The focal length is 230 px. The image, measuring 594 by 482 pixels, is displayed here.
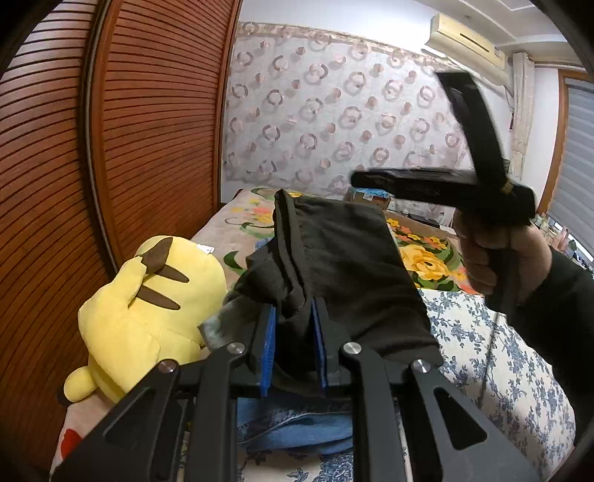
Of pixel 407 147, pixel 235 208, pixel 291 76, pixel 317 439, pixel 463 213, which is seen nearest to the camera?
pixel 317 439

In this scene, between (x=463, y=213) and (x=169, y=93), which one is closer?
(x=463, y=213)

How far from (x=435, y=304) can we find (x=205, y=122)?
0.99 m

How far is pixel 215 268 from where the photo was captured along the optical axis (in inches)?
18.64

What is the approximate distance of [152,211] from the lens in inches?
24.06

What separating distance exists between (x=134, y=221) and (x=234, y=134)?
1571mm

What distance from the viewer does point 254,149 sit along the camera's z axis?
186.1 cm

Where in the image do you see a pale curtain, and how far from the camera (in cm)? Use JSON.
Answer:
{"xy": [334, 122], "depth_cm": 167.5}

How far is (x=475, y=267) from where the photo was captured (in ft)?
0.52

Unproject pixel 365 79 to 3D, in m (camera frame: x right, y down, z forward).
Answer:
(0.574, -1.359, 1.431)

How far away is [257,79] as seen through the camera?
1512mm

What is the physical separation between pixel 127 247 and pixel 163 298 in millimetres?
292

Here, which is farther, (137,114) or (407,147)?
(407,147)

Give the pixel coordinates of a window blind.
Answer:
(577, 167)

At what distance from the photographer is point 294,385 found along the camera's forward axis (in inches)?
4.19

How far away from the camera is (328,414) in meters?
0.12

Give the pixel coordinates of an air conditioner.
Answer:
[466, 41]

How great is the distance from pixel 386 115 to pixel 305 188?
0.98 metres

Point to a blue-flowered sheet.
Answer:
(501, 356)

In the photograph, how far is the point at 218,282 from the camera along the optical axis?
1.551 ft

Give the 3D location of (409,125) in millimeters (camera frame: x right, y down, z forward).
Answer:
(975, -1033, 1572)
